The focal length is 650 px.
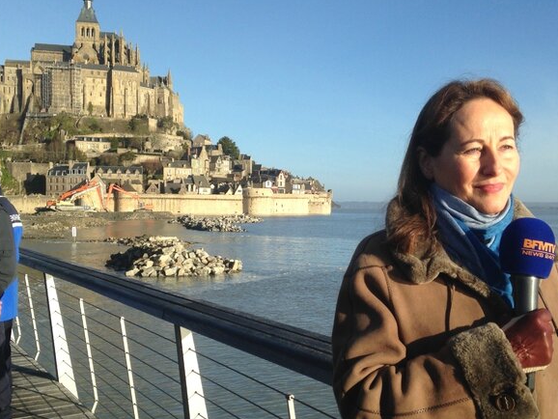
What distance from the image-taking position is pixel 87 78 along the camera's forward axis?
3159 inches

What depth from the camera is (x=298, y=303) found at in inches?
750

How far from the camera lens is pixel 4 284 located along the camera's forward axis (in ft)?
9.20

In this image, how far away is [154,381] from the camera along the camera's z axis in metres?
9.18

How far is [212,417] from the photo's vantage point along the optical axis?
782 centimetres

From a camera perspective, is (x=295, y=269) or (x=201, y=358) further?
(x=295, y=269)

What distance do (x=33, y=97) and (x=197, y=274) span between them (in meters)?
62.8

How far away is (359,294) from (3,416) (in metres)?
2.75

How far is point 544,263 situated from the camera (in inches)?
46.3

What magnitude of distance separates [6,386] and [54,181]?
67183 millimetres

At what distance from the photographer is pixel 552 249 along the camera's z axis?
3.90 feet

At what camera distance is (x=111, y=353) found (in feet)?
36.0

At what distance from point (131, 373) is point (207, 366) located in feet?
22.1

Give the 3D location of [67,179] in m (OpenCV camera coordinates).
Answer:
(-21.65, -3.08, 66.75)

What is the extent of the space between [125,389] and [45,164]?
2611 inches

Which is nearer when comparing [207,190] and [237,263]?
[237,263]

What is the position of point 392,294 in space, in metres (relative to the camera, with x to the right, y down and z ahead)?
(0.22, 0.16, 1.23)

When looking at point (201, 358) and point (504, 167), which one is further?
point (201, 358)

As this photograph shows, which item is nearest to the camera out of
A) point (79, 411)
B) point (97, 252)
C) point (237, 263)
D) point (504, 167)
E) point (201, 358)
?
point (504, 167)

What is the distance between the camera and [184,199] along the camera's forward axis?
74.1 meters

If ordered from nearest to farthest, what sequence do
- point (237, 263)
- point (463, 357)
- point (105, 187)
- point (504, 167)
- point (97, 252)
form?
point (463, 357), point (504, 167), point (237, 263), point (97, 252), point (105, 187)

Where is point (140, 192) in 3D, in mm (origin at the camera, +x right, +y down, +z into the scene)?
(-15008, -1808, 70549)

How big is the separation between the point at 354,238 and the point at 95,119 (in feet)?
134
